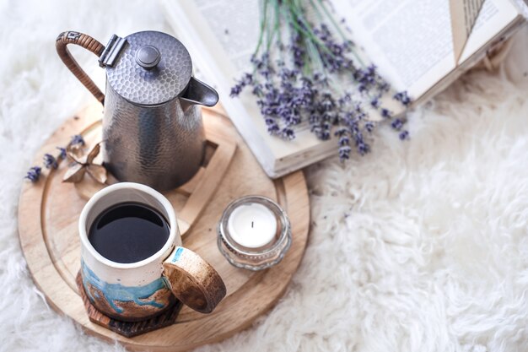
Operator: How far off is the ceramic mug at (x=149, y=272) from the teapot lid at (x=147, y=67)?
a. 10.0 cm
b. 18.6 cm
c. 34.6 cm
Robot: b
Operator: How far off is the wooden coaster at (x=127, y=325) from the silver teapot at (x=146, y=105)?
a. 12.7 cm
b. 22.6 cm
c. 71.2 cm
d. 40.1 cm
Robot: b
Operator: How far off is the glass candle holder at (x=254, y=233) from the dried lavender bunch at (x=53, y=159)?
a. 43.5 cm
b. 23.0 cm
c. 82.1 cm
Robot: b
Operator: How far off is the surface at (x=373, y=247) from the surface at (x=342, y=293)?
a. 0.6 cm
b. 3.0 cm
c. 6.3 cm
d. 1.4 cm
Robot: c
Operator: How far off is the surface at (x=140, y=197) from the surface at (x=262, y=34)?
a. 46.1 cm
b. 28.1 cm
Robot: b
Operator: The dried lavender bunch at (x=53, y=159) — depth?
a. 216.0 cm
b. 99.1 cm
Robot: b
